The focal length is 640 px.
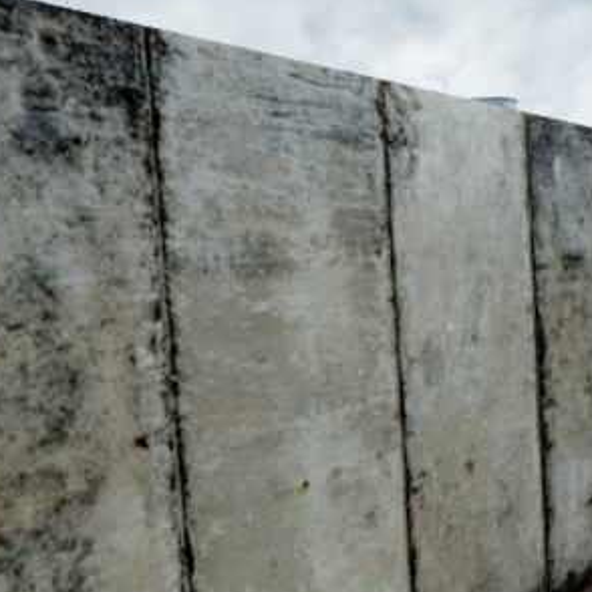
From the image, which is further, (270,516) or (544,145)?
(544,145)

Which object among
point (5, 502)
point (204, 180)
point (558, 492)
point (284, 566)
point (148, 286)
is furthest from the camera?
point (558, 492)

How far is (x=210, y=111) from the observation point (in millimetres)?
2403

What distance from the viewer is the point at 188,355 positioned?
2289mm

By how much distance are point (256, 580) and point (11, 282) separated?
1454 mm

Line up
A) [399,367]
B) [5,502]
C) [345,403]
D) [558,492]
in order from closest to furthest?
[5,502] → [345,403] → [399,367] → [558,492]

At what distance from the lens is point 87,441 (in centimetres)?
202

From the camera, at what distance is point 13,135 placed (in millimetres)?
1926

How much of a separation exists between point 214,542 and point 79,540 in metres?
0.53

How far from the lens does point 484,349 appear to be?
3504 mm

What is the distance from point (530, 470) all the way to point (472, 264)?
1.29 meters

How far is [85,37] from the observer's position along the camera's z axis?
6.88ft

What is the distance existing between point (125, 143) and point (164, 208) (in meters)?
0.25

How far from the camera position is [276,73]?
2625mm

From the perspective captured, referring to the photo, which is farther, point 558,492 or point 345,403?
point 558,492

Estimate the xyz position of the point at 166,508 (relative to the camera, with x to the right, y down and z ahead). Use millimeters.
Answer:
(-459, 749, 2200)

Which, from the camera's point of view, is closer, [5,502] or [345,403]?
[5,502]

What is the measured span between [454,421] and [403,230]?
1019 mm

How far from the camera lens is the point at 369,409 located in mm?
2900

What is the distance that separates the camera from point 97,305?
207 cm

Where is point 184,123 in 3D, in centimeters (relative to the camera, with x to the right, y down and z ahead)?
(-40, -61, 233)

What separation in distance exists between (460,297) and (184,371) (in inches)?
66.1

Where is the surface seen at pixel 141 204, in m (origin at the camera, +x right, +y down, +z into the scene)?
(-0.53, -0.31, 2.20)
